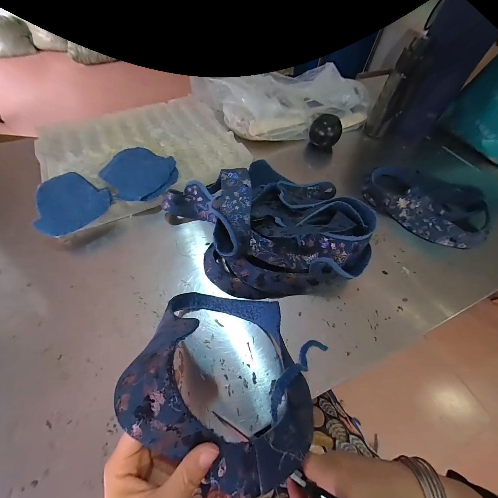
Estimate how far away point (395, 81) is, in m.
0.520
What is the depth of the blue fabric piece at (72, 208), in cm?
41.8
